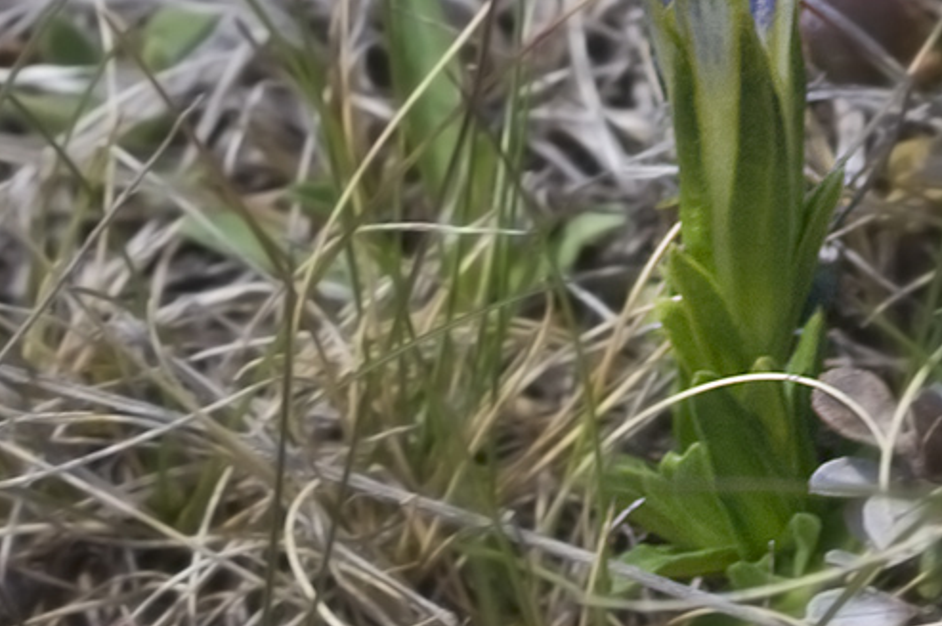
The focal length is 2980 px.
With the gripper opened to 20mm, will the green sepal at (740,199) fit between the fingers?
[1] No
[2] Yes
[2] Yes
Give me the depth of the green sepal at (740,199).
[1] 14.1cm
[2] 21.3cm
[2] 21.3cm
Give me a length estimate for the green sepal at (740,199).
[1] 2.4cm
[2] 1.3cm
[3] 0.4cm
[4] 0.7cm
[1] 2.4cm
